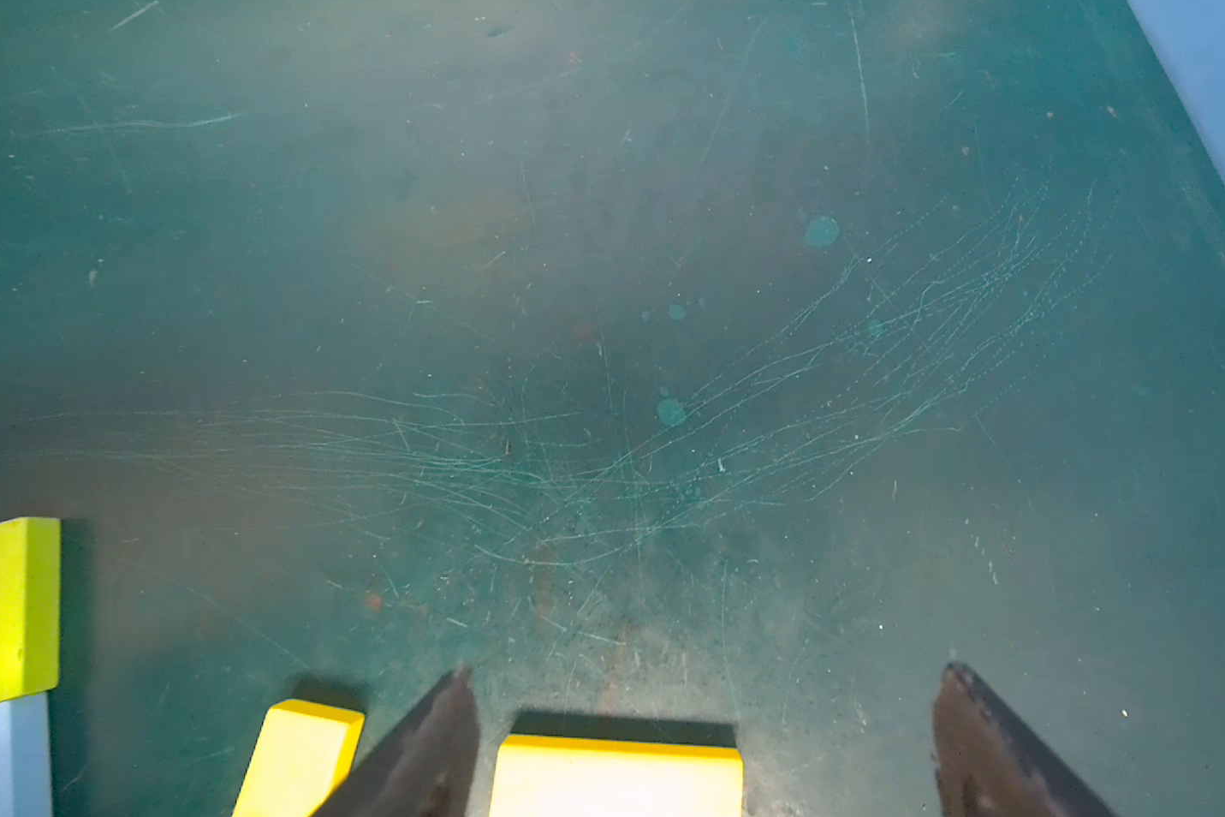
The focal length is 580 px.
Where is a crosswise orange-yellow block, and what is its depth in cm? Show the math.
Location: (613, 798)
Endpoints: (492, 789), (742, 802)
Span in pixels = sqrt((742 - 492)**2 + (802 - 789)**2) = 250 px
Physical span ~ 9.3 cm
Depth = focal length * physical span / span in pixels = 580 * 9.3 / 250 = 21.6 cm
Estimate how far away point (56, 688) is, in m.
0.222
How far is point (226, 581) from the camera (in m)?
0.236
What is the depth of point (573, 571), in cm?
24.9
